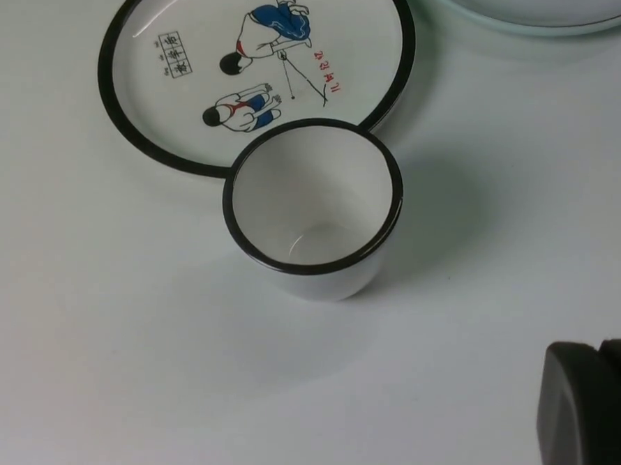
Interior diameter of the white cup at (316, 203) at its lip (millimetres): 68
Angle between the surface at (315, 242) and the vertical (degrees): 74
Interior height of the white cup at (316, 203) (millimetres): 72
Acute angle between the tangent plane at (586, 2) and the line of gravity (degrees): 86
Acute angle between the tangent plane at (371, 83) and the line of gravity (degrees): 71
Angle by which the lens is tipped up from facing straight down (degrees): 28
